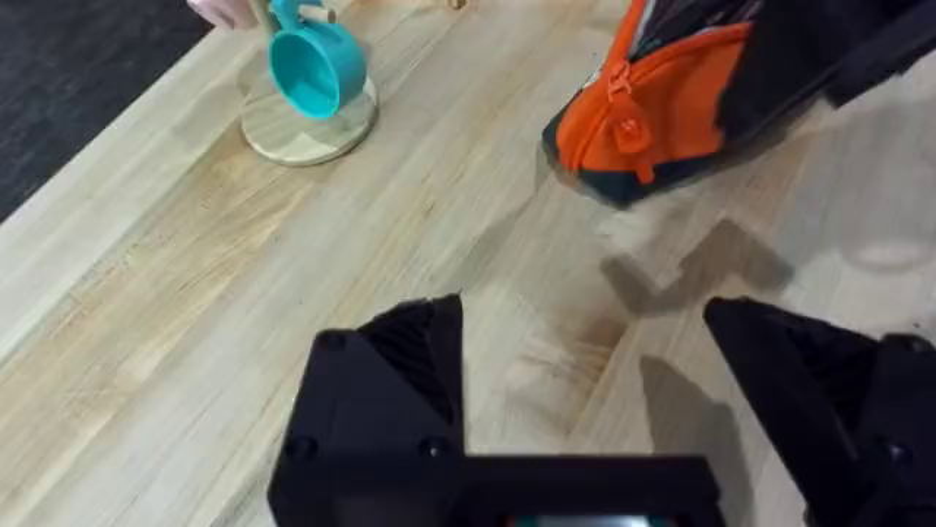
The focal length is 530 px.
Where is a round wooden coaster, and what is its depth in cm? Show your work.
Position in the image: (294, 139)
Endpoints: (241, 116), (373, 124)
Apparent size = √((373 - 241)² + (124 - 116)²) = 132 px
True size ≈ 10.0 cm
Depth = focal length · true size / apparent size = 530 · 10.0 / 132 = 40.2 cm
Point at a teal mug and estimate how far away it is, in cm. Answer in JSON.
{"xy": [316, 53], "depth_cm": 33.5}
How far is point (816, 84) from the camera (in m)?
0.179
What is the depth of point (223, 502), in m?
0.288
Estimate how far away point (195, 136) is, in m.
0.400
